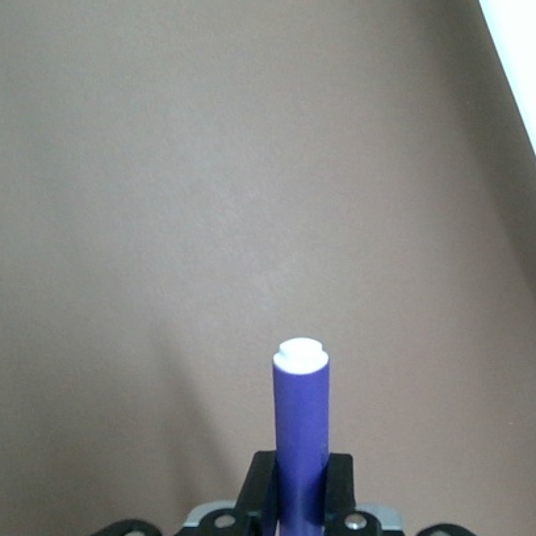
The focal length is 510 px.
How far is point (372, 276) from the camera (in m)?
0.41
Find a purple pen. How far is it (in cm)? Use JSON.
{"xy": [301, 361], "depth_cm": 13.6}
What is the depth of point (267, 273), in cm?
38.7
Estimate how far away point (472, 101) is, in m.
0.44
